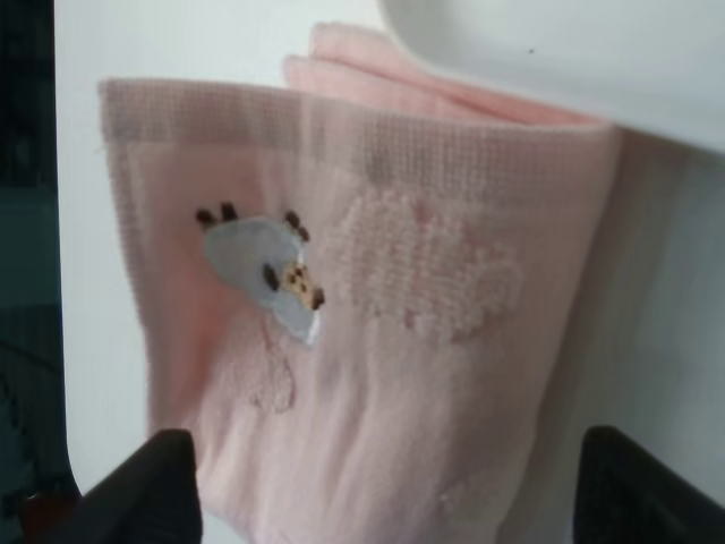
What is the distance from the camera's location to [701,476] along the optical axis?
0.366 feet

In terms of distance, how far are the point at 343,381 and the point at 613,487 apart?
0.066 m

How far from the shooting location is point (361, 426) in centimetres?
14.9

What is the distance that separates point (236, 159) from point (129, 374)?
0.301 m

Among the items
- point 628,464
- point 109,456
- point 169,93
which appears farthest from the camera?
point 109,456

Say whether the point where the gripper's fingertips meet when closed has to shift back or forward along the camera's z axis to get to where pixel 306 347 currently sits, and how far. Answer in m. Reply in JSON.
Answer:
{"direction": "forward", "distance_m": 0.042}

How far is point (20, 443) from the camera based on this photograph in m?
2.557

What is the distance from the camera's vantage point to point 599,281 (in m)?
0.126

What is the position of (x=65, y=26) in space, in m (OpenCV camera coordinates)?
(-0.193, -0.164, 0.451)

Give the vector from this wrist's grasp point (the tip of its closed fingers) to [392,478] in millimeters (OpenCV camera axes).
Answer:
(2, 11, 22)

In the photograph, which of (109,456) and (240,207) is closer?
(240,207)

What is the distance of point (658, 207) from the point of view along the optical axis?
0.385 ft

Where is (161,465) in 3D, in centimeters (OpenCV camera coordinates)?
(-2.9, 2.8, 10.1)

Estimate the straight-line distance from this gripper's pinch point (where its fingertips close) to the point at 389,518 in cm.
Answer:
3.1

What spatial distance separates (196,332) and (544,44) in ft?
0.355

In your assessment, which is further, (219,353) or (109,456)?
(109,456)

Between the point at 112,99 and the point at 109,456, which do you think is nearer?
the point at 112,99

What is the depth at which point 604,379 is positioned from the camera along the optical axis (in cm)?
12.5

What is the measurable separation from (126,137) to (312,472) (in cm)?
8.8

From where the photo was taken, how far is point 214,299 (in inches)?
6.87

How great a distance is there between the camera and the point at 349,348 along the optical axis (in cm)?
14.9

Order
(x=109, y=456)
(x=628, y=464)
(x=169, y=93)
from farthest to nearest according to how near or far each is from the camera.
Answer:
(x=109, y=456) > (x=169, y=93) > (x=628, y=464)

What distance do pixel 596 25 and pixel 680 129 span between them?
2.7 centimetres

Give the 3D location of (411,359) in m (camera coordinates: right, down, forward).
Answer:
(0.010, 0.016, 0.136)

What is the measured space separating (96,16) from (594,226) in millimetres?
359

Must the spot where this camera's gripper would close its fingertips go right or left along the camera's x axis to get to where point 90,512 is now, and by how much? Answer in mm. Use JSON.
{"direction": "left", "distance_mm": 40}

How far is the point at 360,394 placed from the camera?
14.9 cm
